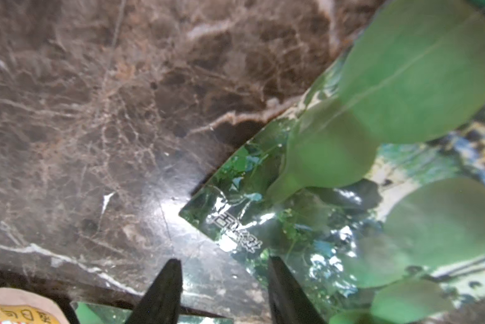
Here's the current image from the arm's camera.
From the current fingertip position, the glossy green gourd-print seed packet at (375, 186) is reached by moving 0.06 metres to the right, 0.04 metres up and 0.01 metres forward.
